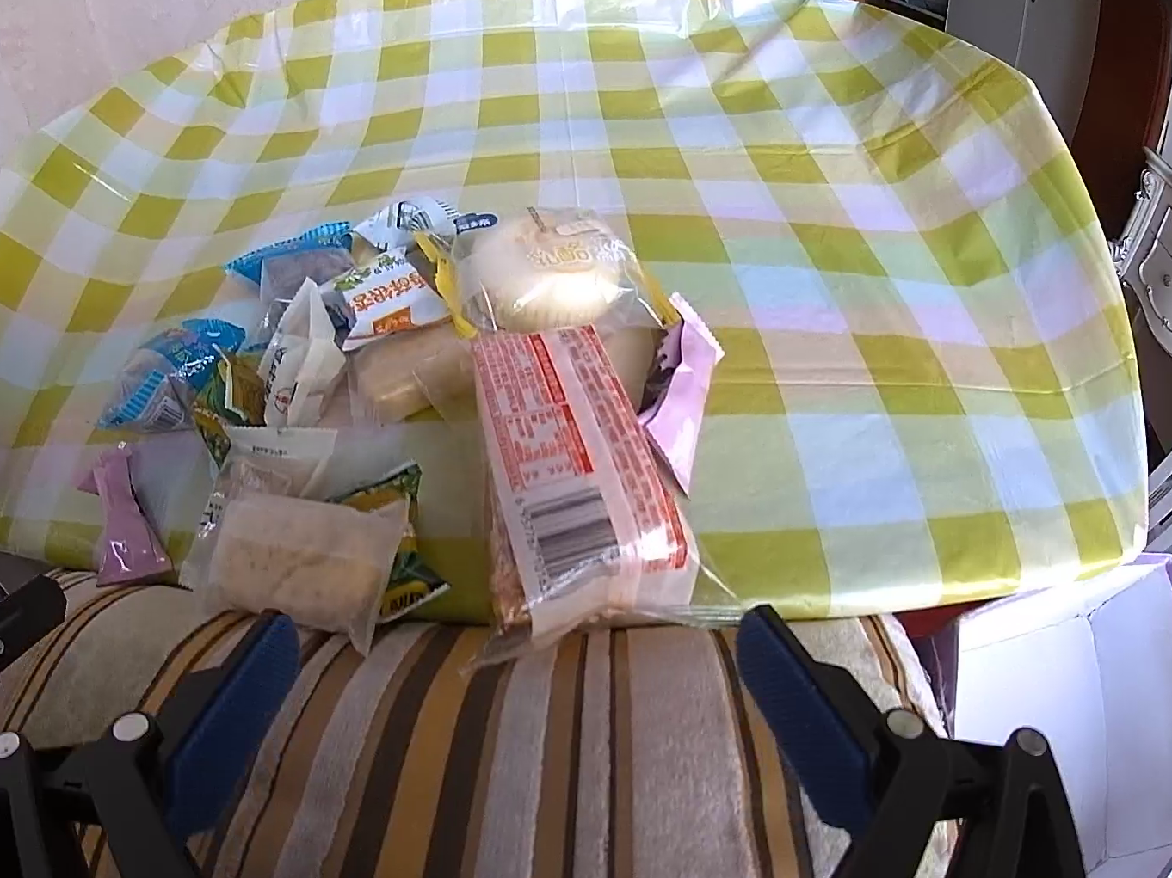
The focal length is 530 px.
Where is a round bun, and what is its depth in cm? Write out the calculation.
Location: (527, 278)
Opposite edges: (459, 273), (622, 273)
Apparent size = 622 - 459 = 163 px
Physical size ~ 6.9 cm
Distance = focal length * physical size / apparent size = 530 * 6.9 / 163 = 22.4 cm
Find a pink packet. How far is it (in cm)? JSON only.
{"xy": [681, 378], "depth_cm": 19.5}
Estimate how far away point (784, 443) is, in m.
0.21
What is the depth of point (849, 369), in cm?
22.4
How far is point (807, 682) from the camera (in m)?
0.08
